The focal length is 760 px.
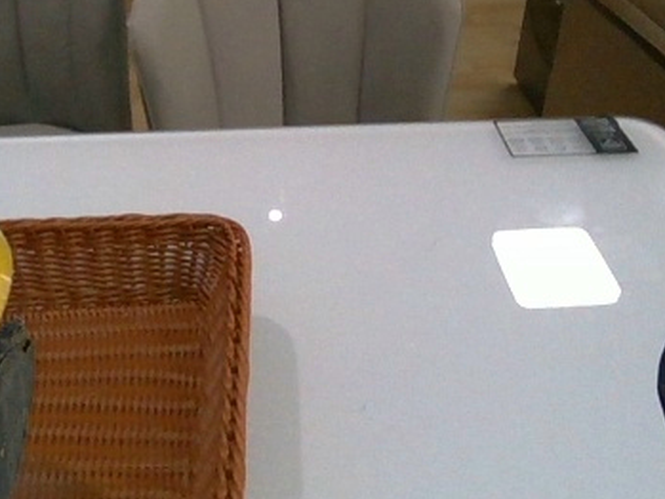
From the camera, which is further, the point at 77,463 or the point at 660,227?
the point at 660,227

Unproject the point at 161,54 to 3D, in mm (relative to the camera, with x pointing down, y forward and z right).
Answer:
(-239, 901, -210)

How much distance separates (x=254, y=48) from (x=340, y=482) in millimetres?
683

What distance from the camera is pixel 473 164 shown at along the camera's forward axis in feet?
2.592

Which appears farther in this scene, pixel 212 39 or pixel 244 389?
pixel 212 39

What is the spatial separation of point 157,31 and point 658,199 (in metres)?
0.587

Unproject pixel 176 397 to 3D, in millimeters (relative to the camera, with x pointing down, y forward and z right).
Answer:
(97, 505, -103)

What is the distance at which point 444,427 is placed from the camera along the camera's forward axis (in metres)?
0.520

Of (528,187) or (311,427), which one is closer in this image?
(311,427)

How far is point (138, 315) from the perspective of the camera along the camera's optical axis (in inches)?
22.10

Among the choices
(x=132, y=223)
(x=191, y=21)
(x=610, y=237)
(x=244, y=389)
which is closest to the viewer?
(x=244, y=389)

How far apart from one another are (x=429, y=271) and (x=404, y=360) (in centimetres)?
10.9

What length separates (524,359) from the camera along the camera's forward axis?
22.63 inches

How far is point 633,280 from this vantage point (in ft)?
2.156

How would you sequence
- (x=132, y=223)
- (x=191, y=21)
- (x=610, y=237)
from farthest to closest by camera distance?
(x=191, y=21)
(x=610, y=237)
(x=132, y=223)

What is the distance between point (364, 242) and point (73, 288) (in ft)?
0.817

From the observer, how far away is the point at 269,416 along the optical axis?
1.670ft

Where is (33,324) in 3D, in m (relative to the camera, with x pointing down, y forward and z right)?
(0.055, 0.549, -0.219)

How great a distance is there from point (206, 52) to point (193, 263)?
1.680ft

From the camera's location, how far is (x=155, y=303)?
57.1cm

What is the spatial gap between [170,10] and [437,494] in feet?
2.219

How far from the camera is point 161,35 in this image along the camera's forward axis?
0.897 m

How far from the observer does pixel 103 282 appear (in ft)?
1.847
